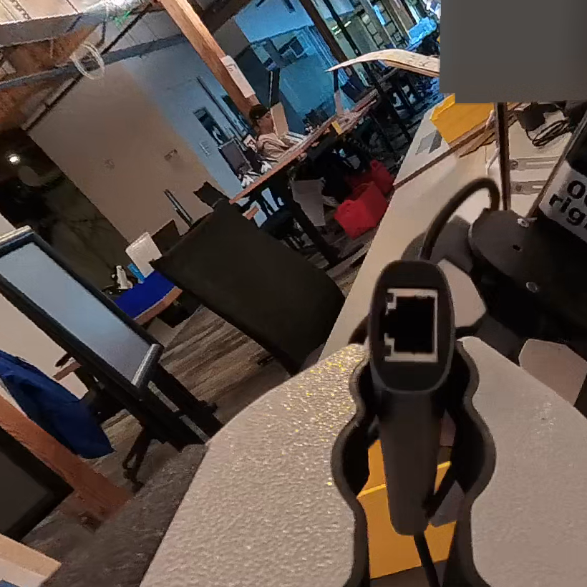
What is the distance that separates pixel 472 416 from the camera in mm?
95

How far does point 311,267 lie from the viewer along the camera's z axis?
1.837 meters

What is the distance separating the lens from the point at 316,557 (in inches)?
2.81

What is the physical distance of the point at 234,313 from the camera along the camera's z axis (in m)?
1.492

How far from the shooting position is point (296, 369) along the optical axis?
1.474m

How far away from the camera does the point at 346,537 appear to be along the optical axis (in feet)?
0.241
